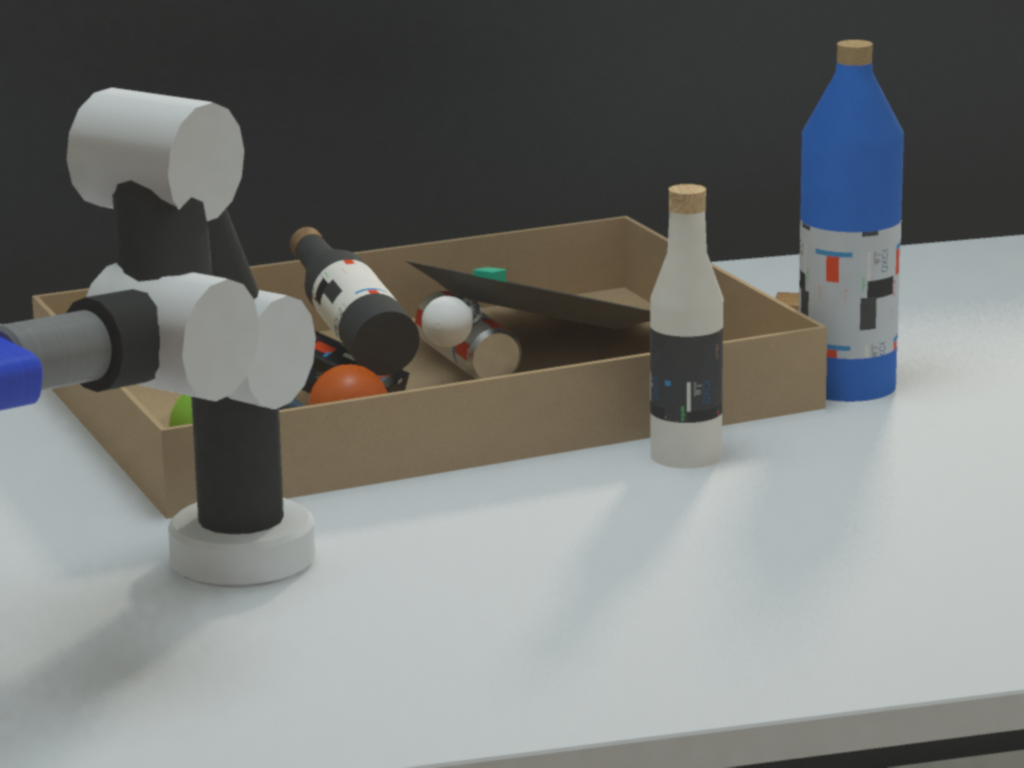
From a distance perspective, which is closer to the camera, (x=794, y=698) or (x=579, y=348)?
(x=794, y=698)

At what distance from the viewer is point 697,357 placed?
91.90 inches

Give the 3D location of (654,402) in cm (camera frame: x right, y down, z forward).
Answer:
(11.8, 1.5, 236.4)

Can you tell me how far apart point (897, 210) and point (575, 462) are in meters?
0.37

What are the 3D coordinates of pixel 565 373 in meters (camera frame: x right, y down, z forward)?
(0.045, -0.009, 2.384)

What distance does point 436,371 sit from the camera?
2603mm

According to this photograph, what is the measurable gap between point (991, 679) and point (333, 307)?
745 millimetres

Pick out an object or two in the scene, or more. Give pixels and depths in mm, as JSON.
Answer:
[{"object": "bulb", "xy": [450, 320], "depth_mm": 2492}]

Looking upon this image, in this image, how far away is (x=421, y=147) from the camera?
3.02 m

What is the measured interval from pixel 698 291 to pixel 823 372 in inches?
8.46

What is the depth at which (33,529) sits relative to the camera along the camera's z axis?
225.9cm

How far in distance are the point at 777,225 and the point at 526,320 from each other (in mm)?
501

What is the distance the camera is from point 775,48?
307.9 centimetres

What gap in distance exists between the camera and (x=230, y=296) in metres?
1.96

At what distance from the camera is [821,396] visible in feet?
8.18

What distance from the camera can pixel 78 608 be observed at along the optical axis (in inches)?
83.01

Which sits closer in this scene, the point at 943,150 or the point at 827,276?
the point at 827,276

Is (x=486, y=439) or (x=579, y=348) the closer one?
(x=486, y=439)
